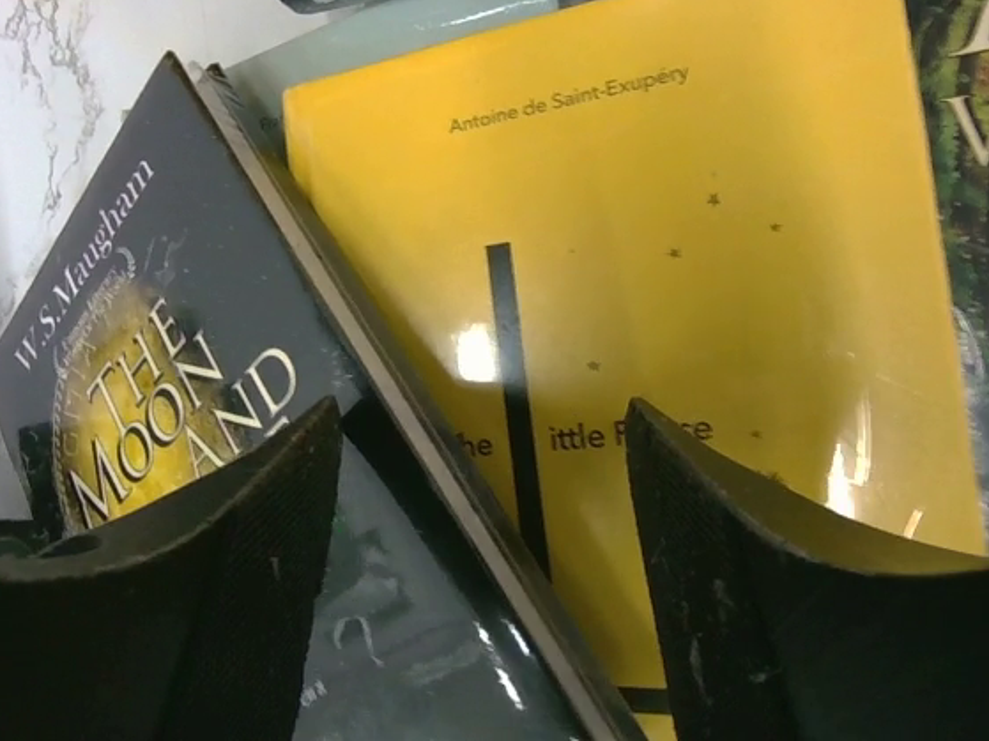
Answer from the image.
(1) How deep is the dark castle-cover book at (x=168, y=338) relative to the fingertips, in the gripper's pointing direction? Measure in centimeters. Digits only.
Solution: 3.5
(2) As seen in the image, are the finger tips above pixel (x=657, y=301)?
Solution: no
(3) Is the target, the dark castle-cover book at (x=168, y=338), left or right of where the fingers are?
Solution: left
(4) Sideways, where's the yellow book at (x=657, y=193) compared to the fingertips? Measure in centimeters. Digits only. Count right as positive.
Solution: 3.9
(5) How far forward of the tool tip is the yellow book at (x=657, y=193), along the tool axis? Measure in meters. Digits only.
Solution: 0.038
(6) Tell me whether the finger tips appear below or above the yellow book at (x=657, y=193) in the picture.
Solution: below
